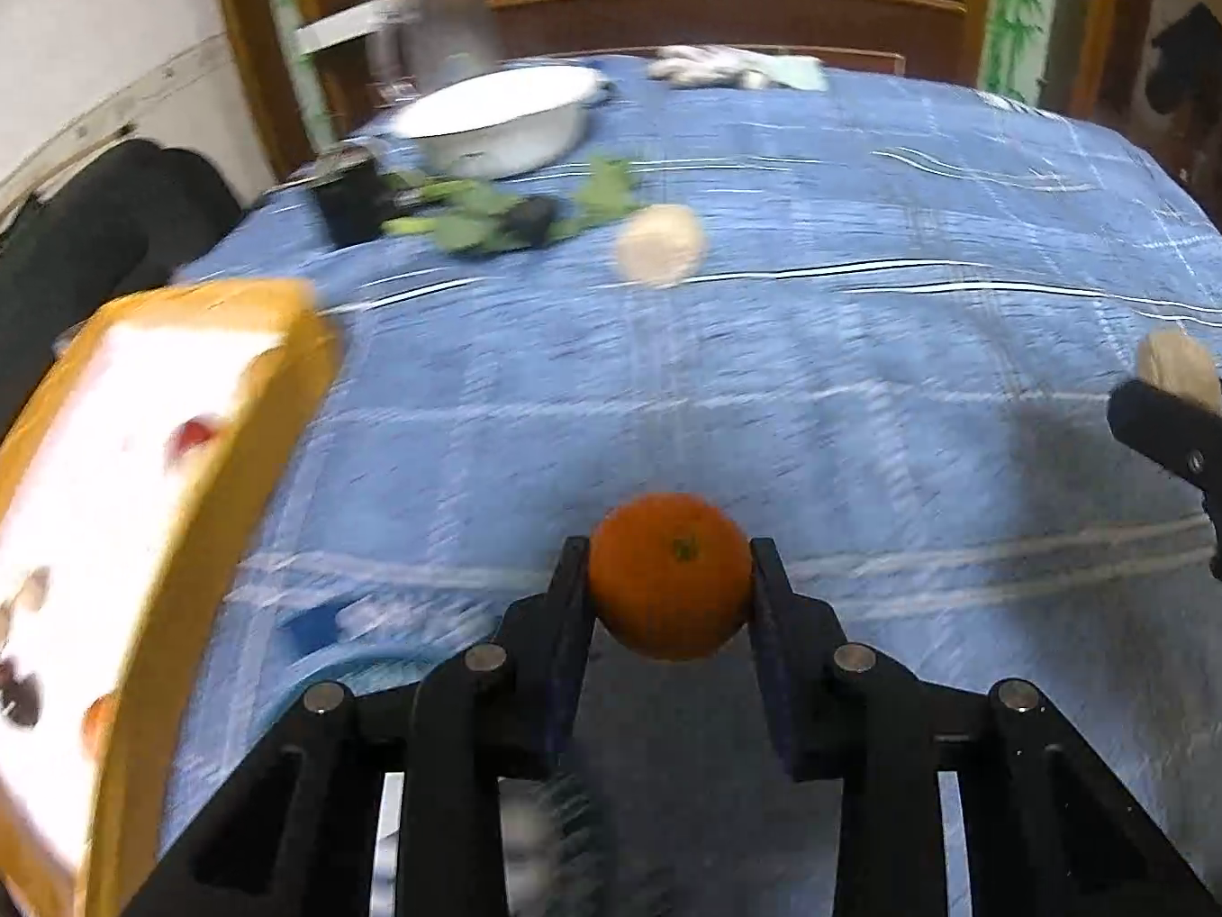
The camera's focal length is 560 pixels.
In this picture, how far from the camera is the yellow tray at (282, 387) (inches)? 7.3 inches.
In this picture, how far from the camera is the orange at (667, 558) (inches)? 3.9 inches.
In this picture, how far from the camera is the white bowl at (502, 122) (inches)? 11.6 inches.
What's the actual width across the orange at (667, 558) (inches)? 1.2 inches.
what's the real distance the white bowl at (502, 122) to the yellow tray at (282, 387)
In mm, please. 205 millimeters.
